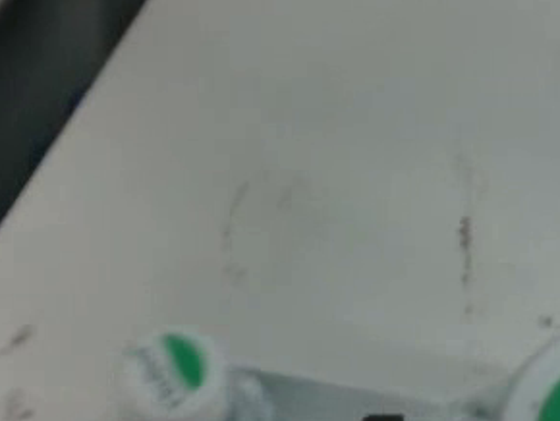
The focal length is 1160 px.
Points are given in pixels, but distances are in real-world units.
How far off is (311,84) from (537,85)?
12.1 centimetres

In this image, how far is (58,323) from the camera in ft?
1.85

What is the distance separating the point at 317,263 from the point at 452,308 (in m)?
0.07

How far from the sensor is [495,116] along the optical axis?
611 mm

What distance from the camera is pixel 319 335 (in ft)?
1.81

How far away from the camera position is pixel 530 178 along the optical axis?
589 millimetres

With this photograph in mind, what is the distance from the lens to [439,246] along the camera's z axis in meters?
0.57

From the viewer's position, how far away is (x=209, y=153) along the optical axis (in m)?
0.61

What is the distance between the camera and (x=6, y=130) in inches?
35.70

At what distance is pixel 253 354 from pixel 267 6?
215mm

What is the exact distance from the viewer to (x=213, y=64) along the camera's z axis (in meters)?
0.64

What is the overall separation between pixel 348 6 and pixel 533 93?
0.12 m

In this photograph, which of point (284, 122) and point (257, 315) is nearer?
point (257, 315)

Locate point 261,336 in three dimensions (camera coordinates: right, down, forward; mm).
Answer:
(-9, 60, 552)

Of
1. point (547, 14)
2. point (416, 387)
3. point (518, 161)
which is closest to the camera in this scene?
point (416, 387)

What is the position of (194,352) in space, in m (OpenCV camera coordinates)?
(-0.025, 0.041, 0.338)

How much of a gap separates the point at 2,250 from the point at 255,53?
17.2cm

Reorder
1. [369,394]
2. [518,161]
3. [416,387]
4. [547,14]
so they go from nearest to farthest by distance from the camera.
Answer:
1. [369,394]
2. [416,387]
3. [518,161]
4. [547,14]

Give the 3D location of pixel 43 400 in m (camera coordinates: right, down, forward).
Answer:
(-0.109, 0.088, 0.544)

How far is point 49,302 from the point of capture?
0.57 metres

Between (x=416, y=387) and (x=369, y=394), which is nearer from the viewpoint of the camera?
(x=369, y=394)

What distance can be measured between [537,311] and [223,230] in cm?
16.0

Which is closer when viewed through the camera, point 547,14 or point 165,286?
point 165,286
